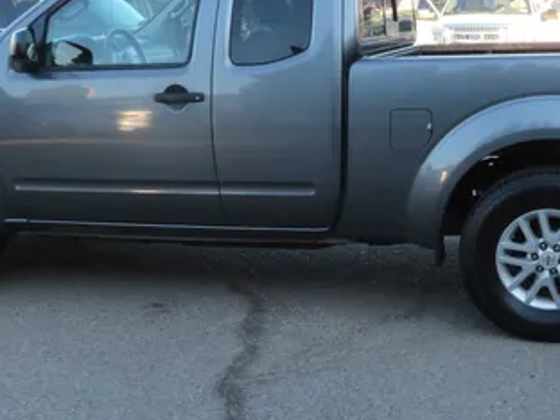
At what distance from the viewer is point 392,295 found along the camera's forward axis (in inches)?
229

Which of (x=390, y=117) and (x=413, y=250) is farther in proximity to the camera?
(x=413, y=250)

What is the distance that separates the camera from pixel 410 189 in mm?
5000

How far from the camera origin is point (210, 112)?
17.3ft

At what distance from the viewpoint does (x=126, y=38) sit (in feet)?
18.3

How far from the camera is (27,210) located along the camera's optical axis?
5804mm

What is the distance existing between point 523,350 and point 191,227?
1878 millimetres

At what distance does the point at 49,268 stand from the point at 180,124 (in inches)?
71.7

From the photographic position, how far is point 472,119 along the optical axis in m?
4.83

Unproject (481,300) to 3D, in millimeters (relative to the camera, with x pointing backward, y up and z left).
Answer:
(-4936, -444, -988)

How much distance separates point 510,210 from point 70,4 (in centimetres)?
264

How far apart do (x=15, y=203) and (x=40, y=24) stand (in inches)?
39.2

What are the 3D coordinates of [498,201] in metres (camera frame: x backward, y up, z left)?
(-4.82, 0.04, -1.04)

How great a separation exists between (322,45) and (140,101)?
1010 mm

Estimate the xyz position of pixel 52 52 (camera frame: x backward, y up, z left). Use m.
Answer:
(-5.64, 0.85, 1.22)

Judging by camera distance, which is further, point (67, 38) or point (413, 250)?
point (413, 250)

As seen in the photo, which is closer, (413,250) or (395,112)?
(395,112)

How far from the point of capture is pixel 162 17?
5490 millimetres

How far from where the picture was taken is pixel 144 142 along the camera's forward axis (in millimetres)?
5429

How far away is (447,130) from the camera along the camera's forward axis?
16.1ft

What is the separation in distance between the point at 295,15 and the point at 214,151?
0.81 meters
